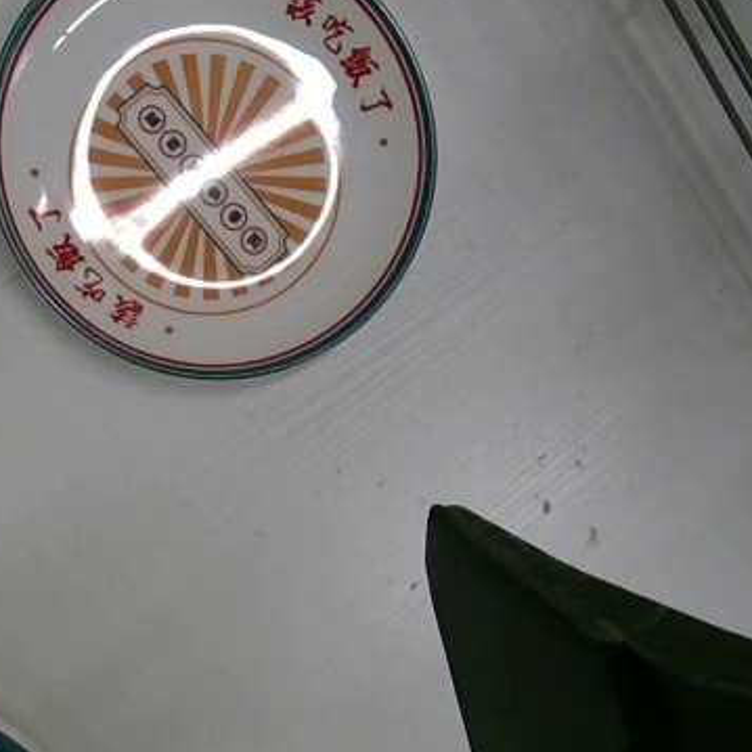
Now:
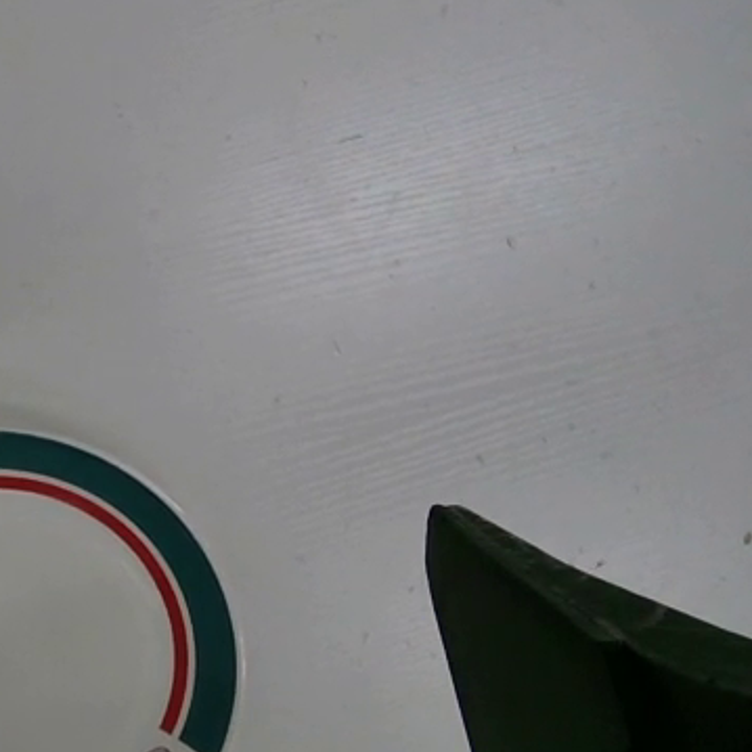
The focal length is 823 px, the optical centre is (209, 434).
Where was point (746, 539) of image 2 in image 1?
[543, 508]
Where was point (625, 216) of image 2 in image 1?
[310, 252]
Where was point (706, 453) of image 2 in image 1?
[476, 444]
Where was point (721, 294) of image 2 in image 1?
[433, 288]
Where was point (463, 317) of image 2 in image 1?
[189, 409]
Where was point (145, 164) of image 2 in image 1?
out of view
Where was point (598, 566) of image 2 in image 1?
[411, 589]
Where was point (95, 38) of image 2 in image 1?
out of view
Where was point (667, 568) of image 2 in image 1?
hidden
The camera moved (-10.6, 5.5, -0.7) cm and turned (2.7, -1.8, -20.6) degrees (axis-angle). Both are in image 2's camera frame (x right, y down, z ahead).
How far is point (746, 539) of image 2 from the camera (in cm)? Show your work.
In image 1: (543, 508)
Lens distortion: too large to triangulate
Depth ≈ 36.6 cm
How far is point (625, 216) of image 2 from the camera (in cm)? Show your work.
In image 1: (310, 252)
Lens distortion: small
With the camera's turn undone = (310, 252) rotated by (-2.7, 1.8, 20.6) degrees = (386, 342)
Shift in x = 386 − 625 = -239 px
Pixels from centre = 386 − 209 = 177 px
Depth = (focal length × move right − pixels from centre × move ahead) / shift = (823 × (-10.6) − 177 × (-0.7)) / (-239) = (-8723.8 − (-123.9)) / (-239) = -8599.9 / (-239) = 36.0 cm
